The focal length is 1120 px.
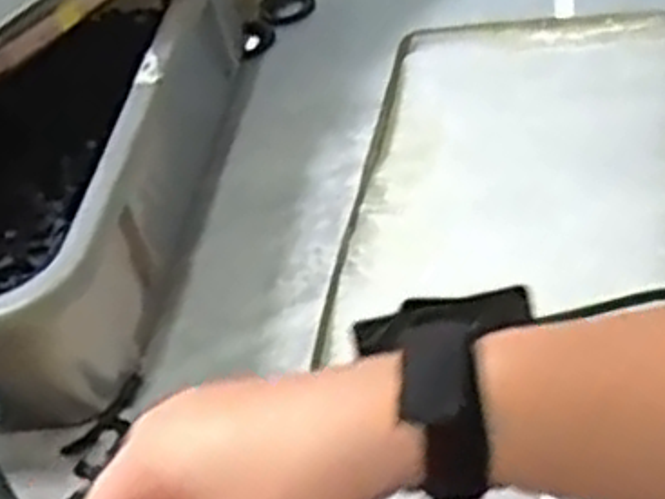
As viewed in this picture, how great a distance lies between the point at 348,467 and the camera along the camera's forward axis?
1.156 feet

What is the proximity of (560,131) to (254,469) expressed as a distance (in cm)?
34.0

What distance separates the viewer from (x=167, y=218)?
63.3cm

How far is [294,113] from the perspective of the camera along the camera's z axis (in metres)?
0.727

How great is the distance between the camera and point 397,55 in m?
0.733

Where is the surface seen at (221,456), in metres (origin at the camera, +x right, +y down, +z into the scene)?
(-0.032, 0.063, 0.363)

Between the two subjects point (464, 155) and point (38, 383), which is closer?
point (38, 383)

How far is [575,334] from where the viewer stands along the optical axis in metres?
0.370

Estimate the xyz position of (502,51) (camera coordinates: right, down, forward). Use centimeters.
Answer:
(10.6, -12.4, 69.4)

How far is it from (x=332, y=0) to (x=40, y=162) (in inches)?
10.49

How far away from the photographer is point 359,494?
358 mm

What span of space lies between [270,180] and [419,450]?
353 mm

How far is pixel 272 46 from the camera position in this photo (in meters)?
0.787

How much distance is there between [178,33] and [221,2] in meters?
0.086

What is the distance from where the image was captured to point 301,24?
80.2 cm

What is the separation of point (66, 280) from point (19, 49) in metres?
0.164

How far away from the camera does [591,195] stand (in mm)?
593

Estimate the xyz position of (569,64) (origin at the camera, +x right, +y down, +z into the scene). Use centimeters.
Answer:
(14.3, -11.2, 66.6)

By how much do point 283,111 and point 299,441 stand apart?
0.402m
